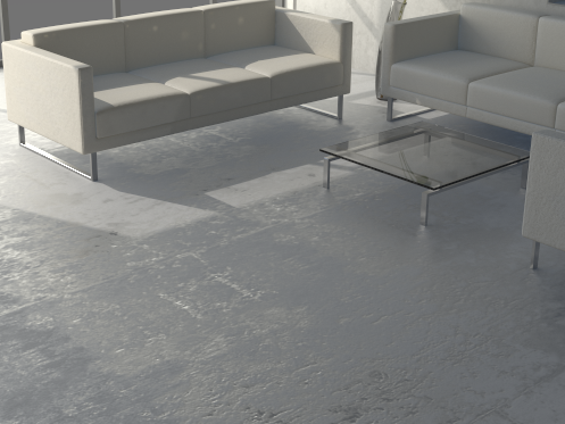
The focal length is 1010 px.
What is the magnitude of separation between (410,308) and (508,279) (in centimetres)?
50

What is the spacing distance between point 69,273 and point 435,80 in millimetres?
2609

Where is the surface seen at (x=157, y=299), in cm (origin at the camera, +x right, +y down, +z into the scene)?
(-48, 33, 384)

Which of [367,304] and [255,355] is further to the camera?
[367,304]

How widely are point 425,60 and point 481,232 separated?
1.75 m

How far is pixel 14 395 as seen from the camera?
320cm

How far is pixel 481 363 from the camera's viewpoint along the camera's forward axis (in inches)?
135

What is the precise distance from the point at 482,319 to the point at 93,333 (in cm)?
141

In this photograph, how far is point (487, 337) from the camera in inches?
142

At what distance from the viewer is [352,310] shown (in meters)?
3.78

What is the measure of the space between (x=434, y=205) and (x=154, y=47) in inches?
77.6

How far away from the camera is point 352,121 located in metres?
6.11

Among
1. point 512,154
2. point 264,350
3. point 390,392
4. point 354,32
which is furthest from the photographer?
point 354,32

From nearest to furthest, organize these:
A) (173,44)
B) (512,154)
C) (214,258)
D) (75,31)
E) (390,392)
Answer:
(390,392) < (214,258) < (512,154) < (75,31) < (173,44)

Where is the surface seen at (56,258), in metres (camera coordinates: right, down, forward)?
(-0.94, 0.19, 4.17)

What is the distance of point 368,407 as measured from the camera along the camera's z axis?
317 centimetres

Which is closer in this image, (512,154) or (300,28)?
(512,154)

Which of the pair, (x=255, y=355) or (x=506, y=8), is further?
(x=506, y=8)

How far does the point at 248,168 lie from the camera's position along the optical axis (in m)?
5.27

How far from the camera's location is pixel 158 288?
3930 mm

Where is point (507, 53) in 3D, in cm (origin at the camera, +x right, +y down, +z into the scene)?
(135, -95, 605)

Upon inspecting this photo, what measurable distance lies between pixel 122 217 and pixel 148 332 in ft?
3.67

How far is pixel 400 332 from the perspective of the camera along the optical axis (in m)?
3.63
